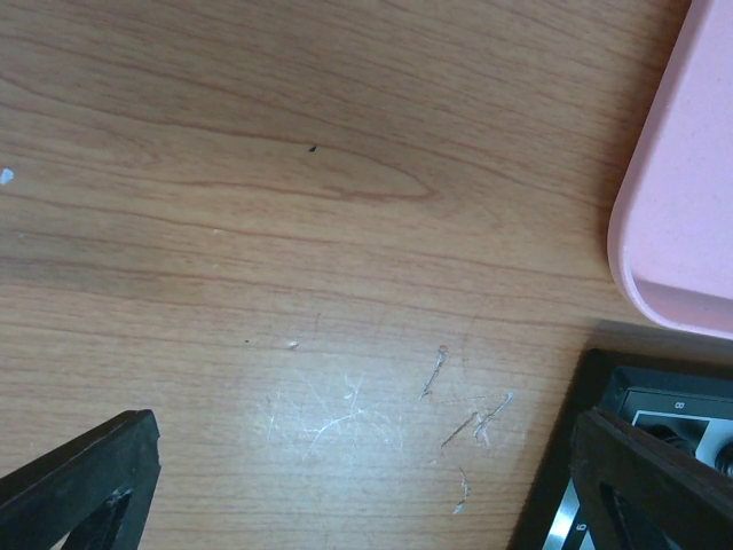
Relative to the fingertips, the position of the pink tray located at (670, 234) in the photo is higher.
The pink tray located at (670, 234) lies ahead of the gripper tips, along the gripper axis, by 2.7 inches.
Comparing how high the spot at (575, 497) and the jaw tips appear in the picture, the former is lower.
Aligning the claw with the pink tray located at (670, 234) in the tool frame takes 4.0 inches right and 0.9 inches up.
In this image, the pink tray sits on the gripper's right.
